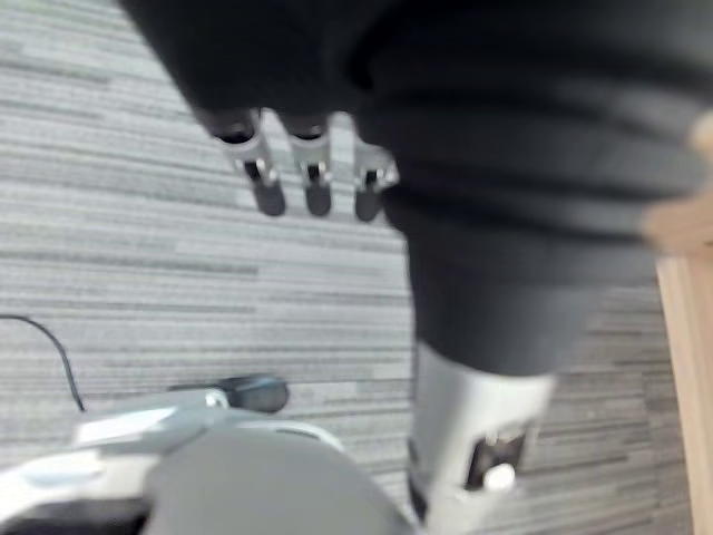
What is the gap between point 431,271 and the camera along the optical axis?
62 mm

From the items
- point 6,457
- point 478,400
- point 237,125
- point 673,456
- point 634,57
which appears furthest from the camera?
point 673,456

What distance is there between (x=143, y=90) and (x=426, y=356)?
78.3cm

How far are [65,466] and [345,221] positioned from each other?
605mm

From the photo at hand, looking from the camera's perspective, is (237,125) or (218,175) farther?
(218,175)

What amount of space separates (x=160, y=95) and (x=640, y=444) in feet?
4.305

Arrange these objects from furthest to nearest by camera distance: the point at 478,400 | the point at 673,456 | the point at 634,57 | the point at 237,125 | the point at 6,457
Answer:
1. the point at 673,456
2. the point at 6,457
3. the point at 237,125
4. the point at 478,400
5. the point at 634,57

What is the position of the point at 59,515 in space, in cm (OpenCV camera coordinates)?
(-9.2, 7.3, 10.0)

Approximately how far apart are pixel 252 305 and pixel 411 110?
602mm

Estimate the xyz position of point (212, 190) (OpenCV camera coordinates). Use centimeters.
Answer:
(-28.0, -15.5, 62.5)

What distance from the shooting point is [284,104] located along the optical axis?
0.071 meters

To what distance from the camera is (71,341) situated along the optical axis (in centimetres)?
52.3

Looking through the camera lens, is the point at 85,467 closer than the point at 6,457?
Yes

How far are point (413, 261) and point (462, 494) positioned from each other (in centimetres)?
6.4

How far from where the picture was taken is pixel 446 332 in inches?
2.53

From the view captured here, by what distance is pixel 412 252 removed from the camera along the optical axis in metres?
0.065

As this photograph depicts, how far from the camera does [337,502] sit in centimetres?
9.8

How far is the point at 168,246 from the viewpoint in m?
0.586

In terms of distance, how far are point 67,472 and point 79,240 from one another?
0.585 m

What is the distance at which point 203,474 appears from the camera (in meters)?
0.106

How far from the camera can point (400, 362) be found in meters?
0.675

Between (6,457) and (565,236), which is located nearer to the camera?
(565,236)

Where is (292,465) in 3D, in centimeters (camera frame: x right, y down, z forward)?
(-2.3, 6.1, 10.8)
